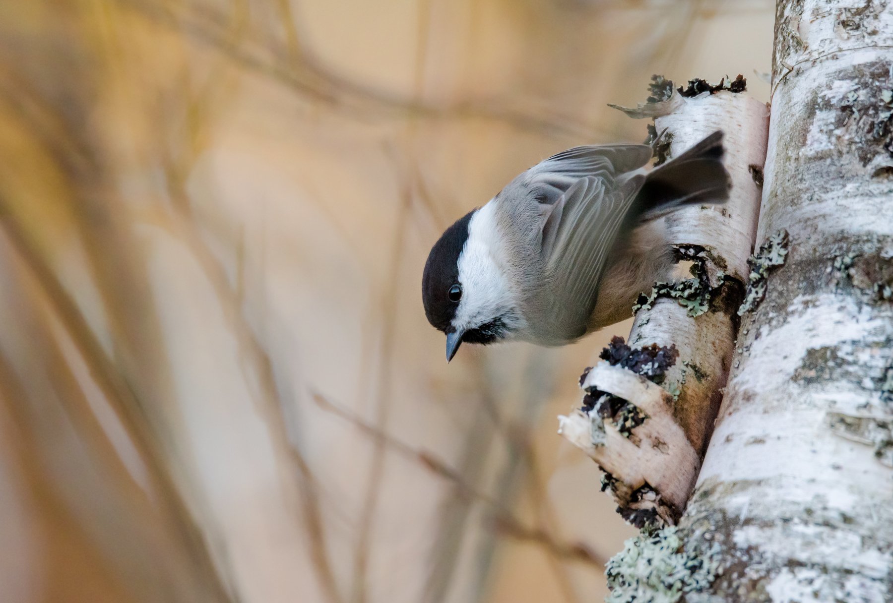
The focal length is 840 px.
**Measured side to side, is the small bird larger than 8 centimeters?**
no

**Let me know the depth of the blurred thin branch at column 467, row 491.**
The blurred thin branch at column 467, row 491 sits about 28.9 centimeters away.

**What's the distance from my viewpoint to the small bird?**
About 22.0 centimeters from the camera.

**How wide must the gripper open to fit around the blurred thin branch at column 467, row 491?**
It measures about 0.5 centimeters.

